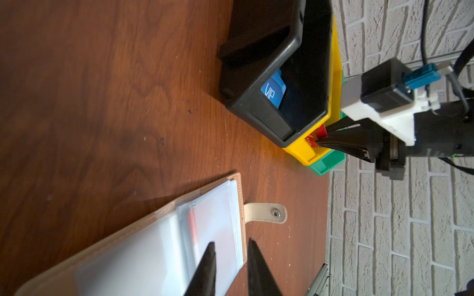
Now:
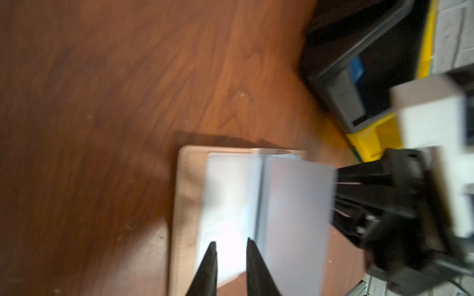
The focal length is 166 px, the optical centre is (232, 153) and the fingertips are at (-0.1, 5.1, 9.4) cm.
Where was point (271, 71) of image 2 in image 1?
[183, 102]
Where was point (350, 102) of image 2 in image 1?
[275, 122]
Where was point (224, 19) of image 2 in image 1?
[97, 56]
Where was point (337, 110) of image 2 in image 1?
[264, 130]
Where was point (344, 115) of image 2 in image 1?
[272, 133]
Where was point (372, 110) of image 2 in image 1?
[297, 124]
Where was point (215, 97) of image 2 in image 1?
[99, 152]
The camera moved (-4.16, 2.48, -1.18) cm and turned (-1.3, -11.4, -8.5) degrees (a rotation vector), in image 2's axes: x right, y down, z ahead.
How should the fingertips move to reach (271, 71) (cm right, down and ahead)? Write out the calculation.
In image 1: (183, 102)
Lens distortion: small
With the camera's turn undone = (183, 102) rotated by (1.3, 11.4, 8.5) degrees = (225, 95)
Parallax in x = 225 - 271 = -46 px
Pixels from centre = 225 - 232 = -7 px
Depth = (focal length * move right - pixels from centre * move ahead) / parallax = (166 * (-4.16) - (-7) * (-1.18)) / (-46) = (-690.56 - 8.26) / (-46) = -698.82 / (-46) = 15.2 cm
Right of the camera: about 3.6 cm
Down from the camera: about -7.1 cm
From the fingertips = (right, down, depth) - fingertips = (3.6, -7.1, 15.2) - (-0.1, 5.1, 9.4) = (3.7, -12.2, 5.8) cm
Is that point where the fingertips would close? no
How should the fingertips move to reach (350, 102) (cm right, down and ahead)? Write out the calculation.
In image 1: (275, 122)
Lens distortion: small
With the camera's turn undone = (275, 122) rotated by (1.3, 11.4, 8.5) degrees = (318, 125)
Parallax in x = 318 - 350 = -32 px
Pixels from centre = 318 - 232 = 86 px
Depth = (focal length * move right - pixels from centre * move ahead) / parallax = (166 * (-4.16) - 86 * (-1.18)) / (-32) = (-690.56 - (-101.48)) / (-32) = -589.08 / (-32) = 18.4 cm
Right of the camera: about 13.1 cm
Down from the camera: about -5.3 cm
From the fingertips = (right, down, depth) - fingertips = (13.1, -5.3, 18.4) - (-0.1, 5.1, 9.4) = (13.2, -10.4, 9.0) cm
Is that point where the fingertips would close? no
